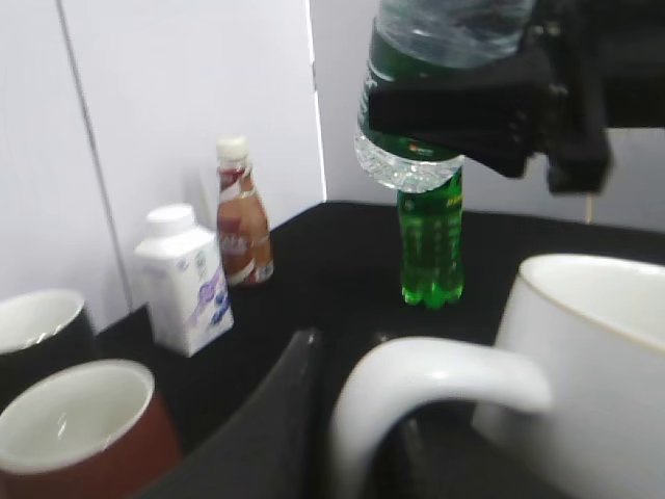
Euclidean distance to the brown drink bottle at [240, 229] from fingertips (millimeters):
439
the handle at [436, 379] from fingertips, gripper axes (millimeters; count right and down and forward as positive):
(13, -27, -35)
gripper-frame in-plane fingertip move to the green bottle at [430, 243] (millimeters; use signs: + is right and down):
(87, 106)
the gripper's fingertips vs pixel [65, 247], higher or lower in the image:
lower
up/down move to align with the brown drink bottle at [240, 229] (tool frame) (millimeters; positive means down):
117
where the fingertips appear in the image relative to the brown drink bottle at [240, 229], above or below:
below
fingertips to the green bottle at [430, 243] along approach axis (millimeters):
344
